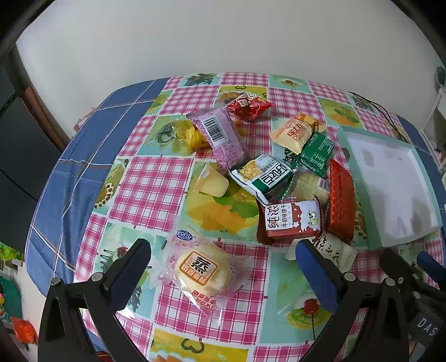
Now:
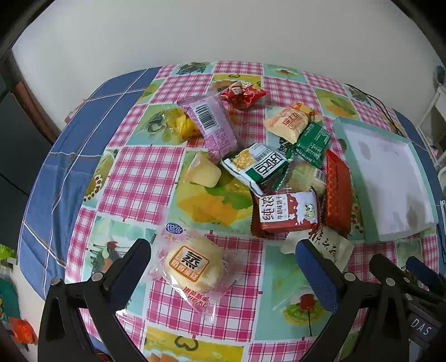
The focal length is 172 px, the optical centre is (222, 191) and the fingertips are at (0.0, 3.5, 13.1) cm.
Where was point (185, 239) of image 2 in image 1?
[195, 245]
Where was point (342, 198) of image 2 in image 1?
[346, 206]
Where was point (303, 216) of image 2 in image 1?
[307, 223]
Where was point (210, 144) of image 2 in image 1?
[218, 155]
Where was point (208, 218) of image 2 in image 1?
[217, 226]
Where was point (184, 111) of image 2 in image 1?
[193, 123]
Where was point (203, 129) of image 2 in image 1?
[211, 141]
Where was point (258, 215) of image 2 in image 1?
[264, 223]
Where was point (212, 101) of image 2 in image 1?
[220, 114]
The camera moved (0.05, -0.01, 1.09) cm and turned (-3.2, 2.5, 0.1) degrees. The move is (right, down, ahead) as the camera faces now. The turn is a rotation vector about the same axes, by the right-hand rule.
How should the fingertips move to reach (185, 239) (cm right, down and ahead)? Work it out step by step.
Match in image 1: (195, 245)
Lens distortion: small
Corrected for the turn = (195, 245) rotated by (3.2, -2.5, -0.1) degrees = (188, 235)
Disparity in y = 235 − 239 = -4 px, too small to triangulate
Depth by eye ≈ 15.2 cm
Right of the camera ≈ -3.4 cm
Down from the camera ≈ 4.4 cm
Offset = (right, down, depth) − fingertips = (-3.4, 4.4, 15.2) − (0.0, 3.5, 13.1) = (-3.4, 0.9, 2.1) cm
Between the fingers? no
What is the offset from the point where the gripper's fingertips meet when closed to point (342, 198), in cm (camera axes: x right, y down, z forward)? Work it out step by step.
Match in image 1: (346, 206)
Lens distortion: too large to triangulate
Depth by eye ≈ 19.0 cm
Right of the camera ≈ 16.3 cm
Down from the camera ≈ 1.0 cm
Offset = (right, down, depth) − fingertips = (16.3, 1.0, 19.0) − (0.0, 3.5, 13.1) = (16.3, -2.5, 5.9) cm
Between the fingers? no
